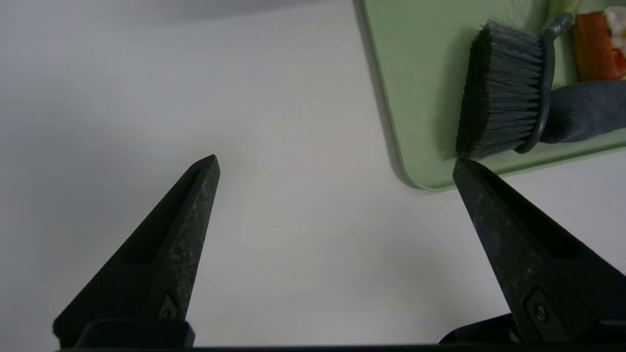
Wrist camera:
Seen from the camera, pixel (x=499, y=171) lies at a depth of 33.7 cm.
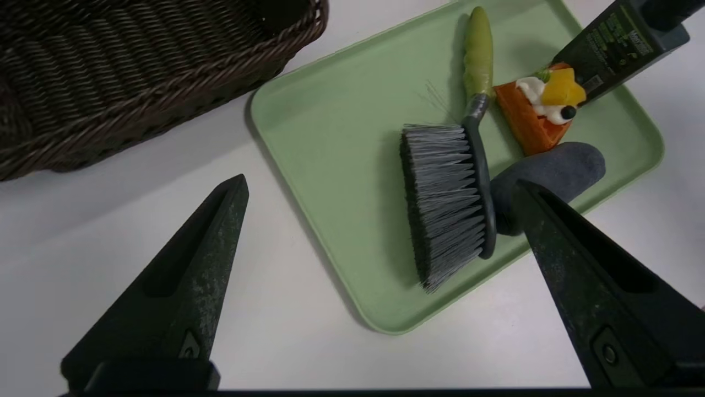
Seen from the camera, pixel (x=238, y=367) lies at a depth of 30.1 cm.
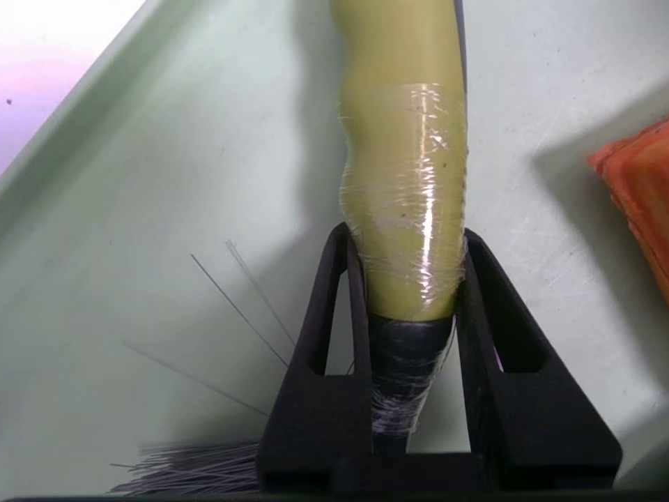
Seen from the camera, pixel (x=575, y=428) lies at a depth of 6.8 cm.
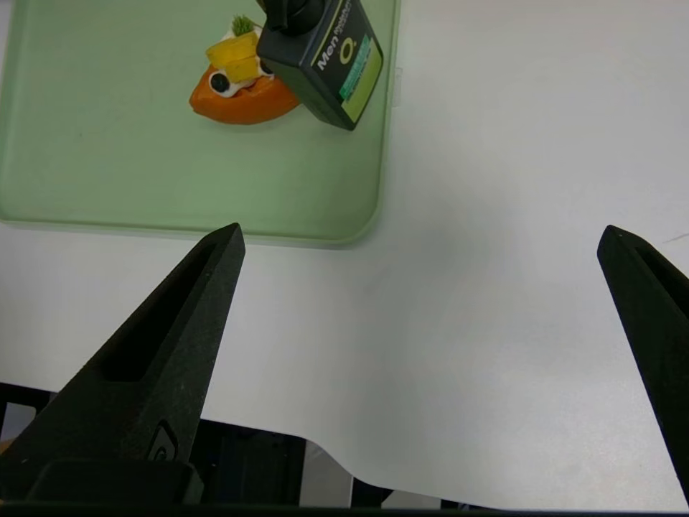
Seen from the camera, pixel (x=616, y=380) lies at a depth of 28.4 cm.
